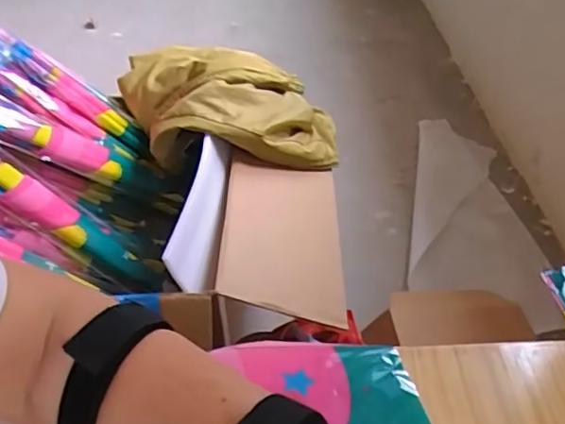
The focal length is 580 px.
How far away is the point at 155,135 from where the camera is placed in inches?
39.33

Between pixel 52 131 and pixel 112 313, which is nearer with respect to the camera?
pixel 112 313

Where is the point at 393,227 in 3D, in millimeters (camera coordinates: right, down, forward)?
(263, 36, 1366)

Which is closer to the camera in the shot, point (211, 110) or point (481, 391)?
point (481, 391)

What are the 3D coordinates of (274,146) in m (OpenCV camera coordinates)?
(-0.014, -0.112, 0.989)

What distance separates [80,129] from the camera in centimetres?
101.6

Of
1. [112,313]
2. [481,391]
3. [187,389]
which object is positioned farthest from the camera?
[481,391]

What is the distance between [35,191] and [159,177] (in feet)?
0.921

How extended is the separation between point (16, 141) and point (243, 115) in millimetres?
363

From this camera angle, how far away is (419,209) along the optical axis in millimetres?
1345

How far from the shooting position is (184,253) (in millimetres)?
801

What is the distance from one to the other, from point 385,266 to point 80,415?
114.6 cm

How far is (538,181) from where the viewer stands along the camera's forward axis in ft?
4.802

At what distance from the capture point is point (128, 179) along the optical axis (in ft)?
3.418

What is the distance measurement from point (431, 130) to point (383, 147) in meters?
0.151

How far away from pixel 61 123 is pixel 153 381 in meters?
0.806

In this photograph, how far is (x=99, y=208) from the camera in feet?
3.364

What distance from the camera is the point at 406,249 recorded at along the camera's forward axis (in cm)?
134.9

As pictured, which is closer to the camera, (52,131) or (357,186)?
(52,131)

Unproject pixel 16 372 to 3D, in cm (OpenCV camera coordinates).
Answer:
(-11.9, 7.2, 25.8)

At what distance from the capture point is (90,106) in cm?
104.0

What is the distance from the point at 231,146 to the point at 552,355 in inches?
24.38

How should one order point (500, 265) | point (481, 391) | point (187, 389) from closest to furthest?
point (187, 389) → point (481, 391) → point (500, 265)
